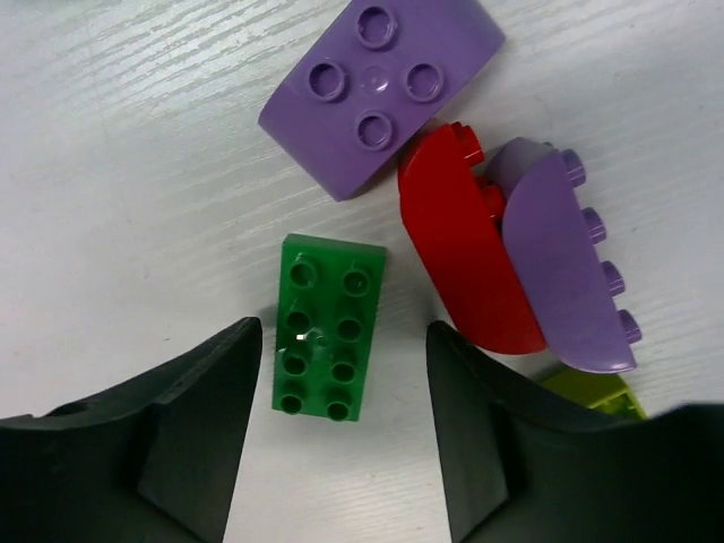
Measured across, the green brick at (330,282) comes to 0.03 meters.
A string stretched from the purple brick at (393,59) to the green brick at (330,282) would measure 0.06 meters.
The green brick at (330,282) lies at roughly 0.14 meters from the camera.
